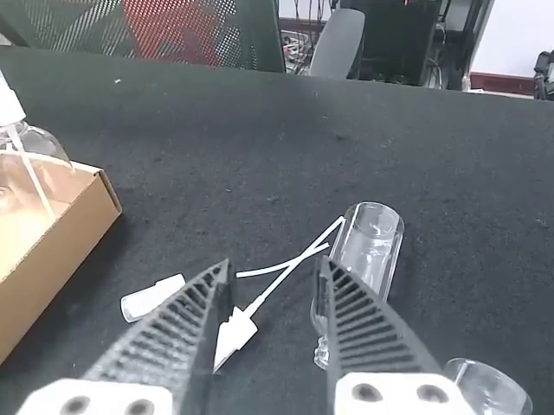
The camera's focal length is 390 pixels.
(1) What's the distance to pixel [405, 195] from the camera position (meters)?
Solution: Approximately 0.331m.
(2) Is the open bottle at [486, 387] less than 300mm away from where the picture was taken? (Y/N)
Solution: Y.
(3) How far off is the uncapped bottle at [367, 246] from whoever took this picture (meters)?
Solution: Approximately 0.268m.
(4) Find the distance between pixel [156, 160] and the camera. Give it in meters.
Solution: Approximately 0.389m.
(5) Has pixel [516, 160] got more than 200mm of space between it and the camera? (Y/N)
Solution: Y.
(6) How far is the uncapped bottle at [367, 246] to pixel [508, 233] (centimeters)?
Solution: Approximately 11.9cm.
